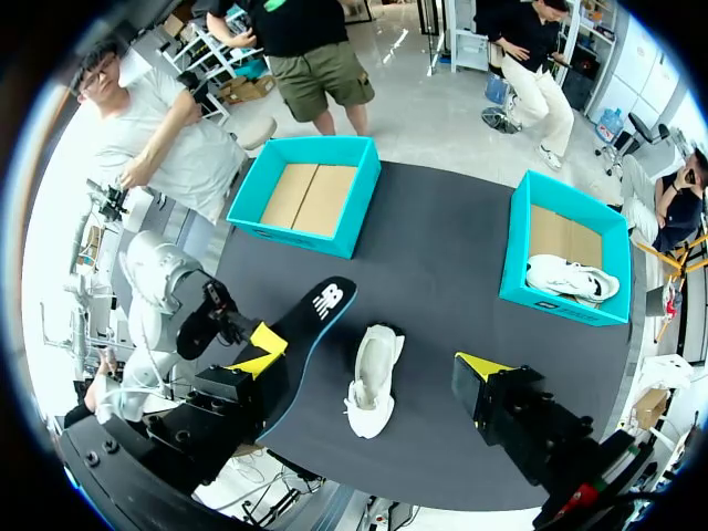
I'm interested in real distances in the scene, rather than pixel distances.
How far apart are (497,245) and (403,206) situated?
0.901ft

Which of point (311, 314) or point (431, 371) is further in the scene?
point (431, 371)

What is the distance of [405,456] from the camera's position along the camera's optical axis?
46.5 cm

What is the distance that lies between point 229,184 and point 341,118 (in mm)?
1499

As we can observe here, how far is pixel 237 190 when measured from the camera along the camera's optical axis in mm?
786

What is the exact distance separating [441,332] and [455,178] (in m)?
0.428

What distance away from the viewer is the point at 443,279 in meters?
0.553

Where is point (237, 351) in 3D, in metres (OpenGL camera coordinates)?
(-0.431, -0.253, -0.627)

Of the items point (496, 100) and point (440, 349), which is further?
point (496, 100)

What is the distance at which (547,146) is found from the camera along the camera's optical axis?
1.243m

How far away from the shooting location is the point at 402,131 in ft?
5.418

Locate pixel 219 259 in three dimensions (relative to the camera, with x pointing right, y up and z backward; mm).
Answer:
(-558, 48, -723)

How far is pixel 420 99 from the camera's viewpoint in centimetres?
171.2

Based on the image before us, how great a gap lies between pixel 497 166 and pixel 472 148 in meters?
0.237

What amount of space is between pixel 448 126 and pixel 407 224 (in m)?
1.557

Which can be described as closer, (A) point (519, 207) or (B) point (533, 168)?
(A) point (519, 207)

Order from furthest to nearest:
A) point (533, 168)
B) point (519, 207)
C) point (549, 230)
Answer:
1. point (533, 168)
2. point (549, 230)
3. point (519, 207)

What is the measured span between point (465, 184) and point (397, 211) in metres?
0.216

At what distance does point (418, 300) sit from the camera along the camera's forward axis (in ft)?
1.819

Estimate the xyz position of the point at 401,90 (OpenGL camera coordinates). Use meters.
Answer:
(0.295, 1.824, -1.790)

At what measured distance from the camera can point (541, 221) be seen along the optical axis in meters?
0.520

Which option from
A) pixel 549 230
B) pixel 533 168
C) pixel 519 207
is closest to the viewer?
pixel 519 207

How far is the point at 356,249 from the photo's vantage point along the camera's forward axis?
0.615 m
